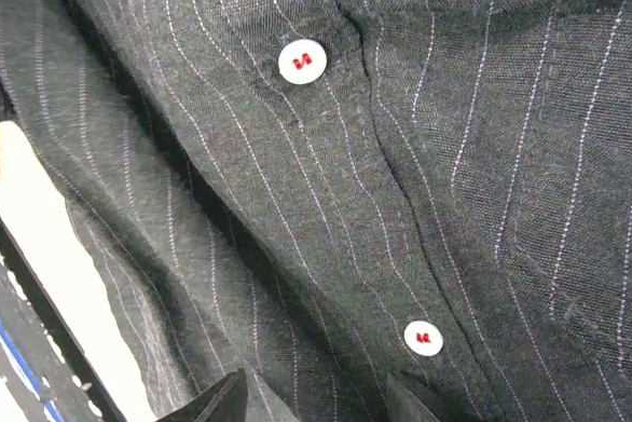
The pale button at (301, 58) lies at roughly twelve centimetres from the camera.
Looking through the camera, the garment at (502, 187) is about eleven centimetres away.
